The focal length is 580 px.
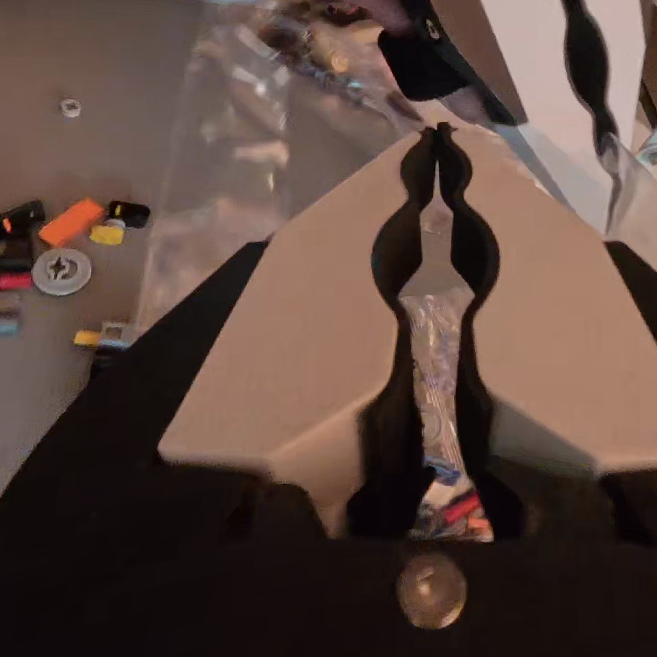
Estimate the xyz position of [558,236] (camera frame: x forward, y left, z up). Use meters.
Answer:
(0.091, -0.038, 0.015)

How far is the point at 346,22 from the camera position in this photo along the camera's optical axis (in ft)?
1.03

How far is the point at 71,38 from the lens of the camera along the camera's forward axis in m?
0.27

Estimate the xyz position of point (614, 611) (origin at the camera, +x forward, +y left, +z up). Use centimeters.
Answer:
(5.2, -2.4, -2.3)

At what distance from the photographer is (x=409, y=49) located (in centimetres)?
15.6

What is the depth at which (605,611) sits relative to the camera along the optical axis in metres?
0.05

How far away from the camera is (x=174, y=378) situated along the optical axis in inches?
3.16

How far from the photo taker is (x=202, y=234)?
272 millimetres

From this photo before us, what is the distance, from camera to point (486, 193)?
100 mm

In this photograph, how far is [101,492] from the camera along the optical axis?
71 millimetres

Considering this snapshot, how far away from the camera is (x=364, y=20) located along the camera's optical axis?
1.043ft

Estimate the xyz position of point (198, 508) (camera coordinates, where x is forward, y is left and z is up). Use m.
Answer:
(0.068, 0.012, -0.016)
